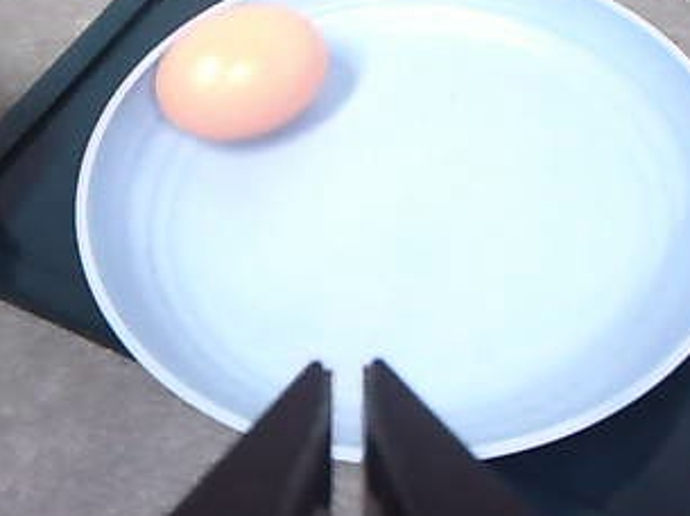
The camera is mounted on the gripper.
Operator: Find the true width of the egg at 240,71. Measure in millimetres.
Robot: Around 59mm
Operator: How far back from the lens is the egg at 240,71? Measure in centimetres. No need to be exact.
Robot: Around 32cm
